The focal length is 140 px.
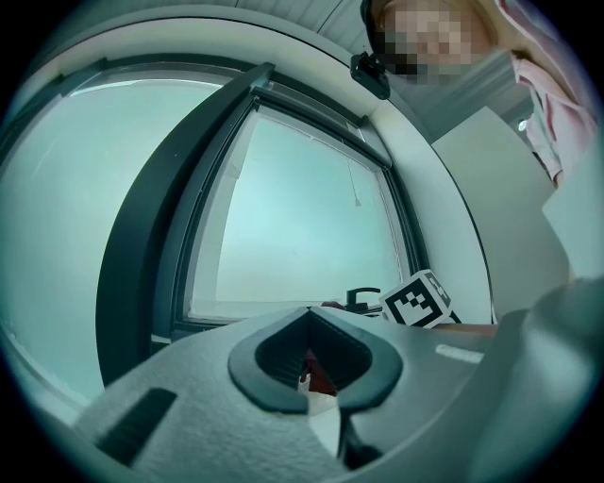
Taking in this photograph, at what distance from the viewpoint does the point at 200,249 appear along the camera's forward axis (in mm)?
262

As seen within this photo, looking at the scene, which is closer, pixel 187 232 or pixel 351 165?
pixel 187 232

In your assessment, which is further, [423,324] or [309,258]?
[309,258]

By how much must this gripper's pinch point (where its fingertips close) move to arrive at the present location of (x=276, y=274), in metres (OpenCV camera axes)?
(-0.076, 0.030, 0.217)

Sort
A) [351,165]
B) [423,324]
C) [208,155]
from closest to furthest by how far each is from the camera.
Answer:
[423,324] < [208,155] < [351,165]

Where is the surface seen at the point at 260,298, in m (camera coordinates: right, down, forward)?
(-0.099, 0.130, 0.292)

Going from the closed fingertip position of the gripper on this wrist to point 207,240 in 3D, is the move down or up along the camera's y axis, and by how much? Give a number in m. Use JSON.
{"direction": "up", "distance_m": 0.052}

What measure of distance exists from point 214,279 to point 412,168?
40.83 inches

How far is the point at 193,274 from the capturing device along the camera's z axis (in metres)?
0.24

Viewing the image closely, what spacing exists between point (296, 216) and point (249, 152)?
26.6 centimetres

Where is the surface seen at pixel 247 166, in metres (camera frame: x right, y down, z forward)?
(-0.174, -0.219, 0.382)

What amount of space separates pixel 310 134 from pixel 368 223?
49.3cm

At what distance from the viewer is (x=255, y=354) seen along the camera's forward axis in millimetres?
53

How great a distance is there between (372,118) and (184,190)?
1.48 m

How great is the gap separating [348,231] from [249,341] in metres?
0.48

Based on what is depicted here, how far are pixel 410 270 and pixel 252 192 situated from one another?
700 mm

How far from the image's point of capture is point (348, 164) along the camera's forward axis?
673mm

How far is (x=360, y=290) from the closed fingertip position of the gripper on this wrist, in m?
0.33

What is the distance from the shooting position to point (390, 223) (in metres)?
0.68

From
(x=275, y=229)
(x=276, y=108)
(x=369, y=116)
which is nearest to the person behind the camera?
(x=275, y=229)

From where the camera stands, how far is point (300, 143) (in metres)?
0.54

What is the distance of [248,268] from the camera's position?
11.84 inches

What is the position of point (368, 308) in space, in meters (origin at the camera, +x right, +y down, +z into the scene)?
(0.186, 0.208, 0.382)

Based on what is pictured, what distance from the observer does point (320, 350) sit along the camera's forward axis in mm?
89

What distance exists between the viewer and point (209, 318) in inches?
8.77

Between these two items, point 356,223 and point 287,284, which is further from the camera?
point 356,223

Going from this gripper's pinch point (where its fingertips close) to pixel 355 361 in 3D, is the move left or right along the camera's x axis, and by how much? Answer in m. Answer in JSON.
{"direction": "right", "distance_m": 0.019}
